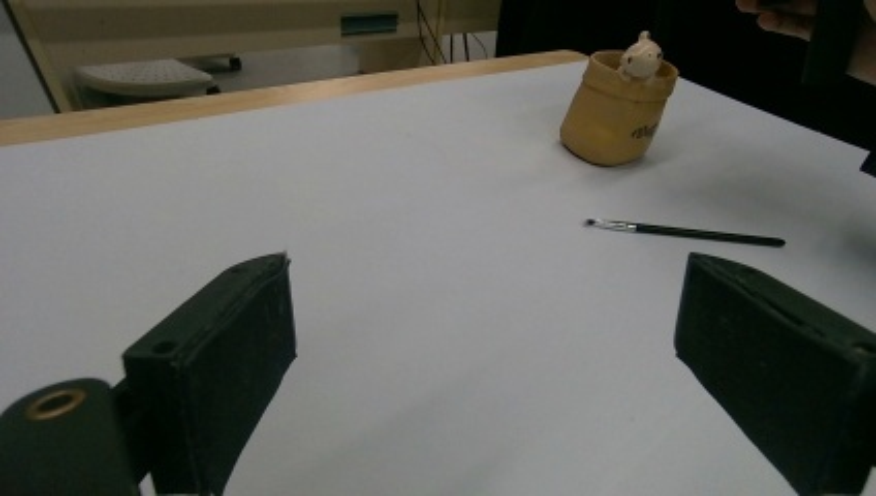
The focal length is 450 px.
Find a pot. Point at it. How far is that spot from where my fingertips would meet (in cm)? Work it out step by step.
Where the fingertips would meet: pixel (476, 277), depth ≈ 11.4 cm
Pot: pixel (616, 116), depth ≈ 36.1 cm
Ahead = object depth - fingertip depth = 36.1 - 11.4 = 24.7 cm
Right of the fingertips ≈ 13.4 cm
Down from the fingertips ≈ -11.3 cm
Total distance = sqrt(ahead^2 + right^2 + down^2) = sqrt(24.7^2 + 13.4^2 + (-11.3)^2) = 30.3 cm
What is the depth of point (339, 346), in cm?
21.9
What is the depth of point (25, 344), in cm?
20.1
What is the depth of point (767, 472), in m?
0.192
